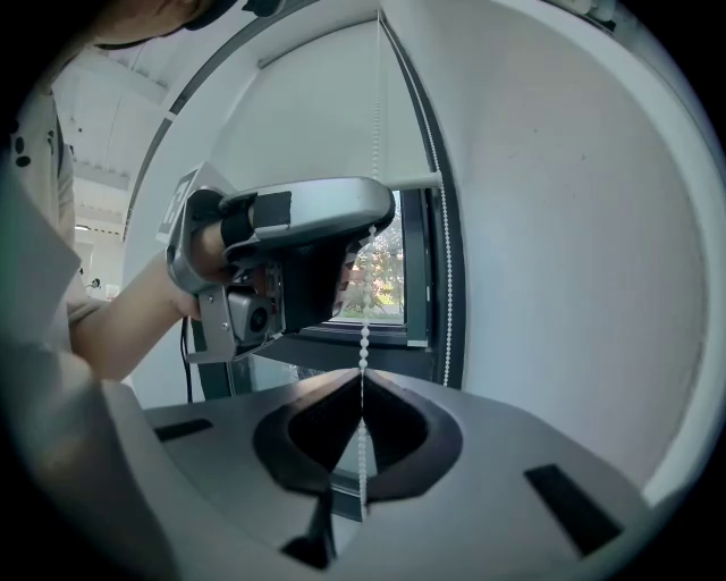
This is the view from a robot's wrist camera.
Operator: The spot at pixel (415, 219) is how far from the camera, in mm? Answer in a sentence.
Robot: Seen from the camera, the spot at pixel (415, 219) lies at a depth of 266 millimetres.
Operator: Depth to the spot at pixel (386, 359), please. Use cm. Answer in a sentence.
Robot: The z-distance from the camera to the spot at pixel (386, 359) is 28.4 centimetres.
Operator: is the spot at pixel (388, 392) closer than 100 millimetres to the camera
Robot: yes
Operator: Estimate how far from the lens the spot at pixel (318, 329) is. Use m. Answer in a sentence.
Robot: From the lens, the spot at pixel (318, 329) is about 0.312 metres away.
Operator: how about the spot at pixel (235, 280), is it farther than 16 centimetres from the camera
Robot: no
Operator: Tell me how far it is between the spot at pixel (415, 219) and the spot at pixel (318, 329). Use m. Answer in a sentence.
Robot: The spot at pixel (415, 219) and the spot at pixel (318, 329) sit about 0.262 metres from each other.
